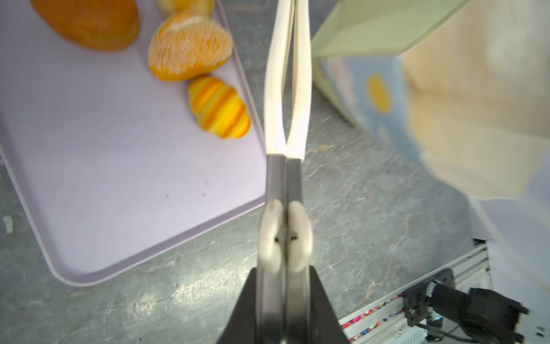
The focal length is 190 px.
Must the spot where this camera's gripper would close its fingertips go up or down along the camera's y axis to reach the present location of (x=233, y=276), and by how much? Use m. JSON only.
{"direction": "down", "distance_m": 0.096}

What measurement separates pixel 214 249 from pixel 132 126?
0.607 ft

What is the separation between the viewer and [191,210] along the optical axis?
0.864 ft

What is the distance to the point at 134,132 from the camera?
24.3 centimetres

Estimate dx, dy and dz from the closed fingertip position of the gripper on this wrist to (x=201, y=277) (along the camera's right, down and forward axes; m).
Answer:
(-0.105, 0.088, 0.171)

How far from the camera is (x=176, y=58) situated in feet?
0.75

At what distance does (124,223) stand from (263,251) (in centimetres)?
24.6

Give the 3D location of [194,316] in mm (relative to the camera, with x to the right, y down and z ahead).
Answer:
(-112, 184, 259)

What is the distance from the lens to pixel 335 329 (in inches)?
2.54

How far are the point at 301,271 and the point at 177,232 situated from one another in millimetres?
236

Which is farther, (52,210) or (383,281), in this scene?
(383,281)

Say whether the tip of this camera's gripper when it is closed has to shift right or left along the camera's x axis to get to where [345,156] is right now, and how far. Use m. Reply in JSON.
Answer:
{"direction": "right", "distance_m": 0.136}

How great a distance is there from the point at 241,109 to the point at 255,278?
219mm

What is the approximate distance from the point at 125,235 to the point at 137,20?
24.6 cm

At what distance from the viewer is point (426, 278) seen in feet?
1.57

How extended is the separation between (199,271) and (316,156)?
0.835ft

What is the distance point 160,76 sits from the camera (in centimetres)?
24.2

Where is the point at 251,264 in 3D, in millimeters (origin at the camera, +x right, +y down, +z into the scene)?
(-42, 135, 295)

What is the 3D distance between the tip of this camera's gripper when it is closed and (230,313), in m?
0.24

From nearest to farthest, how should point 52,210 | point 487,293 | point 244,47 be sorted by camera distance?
point 52,210
point 244,47
point 487,293

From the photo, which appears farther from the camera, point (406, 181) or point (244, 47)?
point (406, 181)

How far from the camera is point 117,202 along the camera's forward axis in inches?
9.08

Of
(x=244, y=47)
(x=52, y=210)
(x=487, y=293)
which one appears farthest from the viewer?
(x=487, y=293)

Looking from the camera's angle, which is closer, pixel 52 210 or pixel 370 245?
pixel 52 210

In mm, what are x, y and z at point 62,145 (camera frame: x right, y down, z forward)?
(-240, -24, 214)

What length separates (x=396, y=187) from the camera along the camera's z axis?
0.45m

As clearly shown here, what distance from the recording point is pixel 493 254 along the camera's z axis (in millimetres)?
607
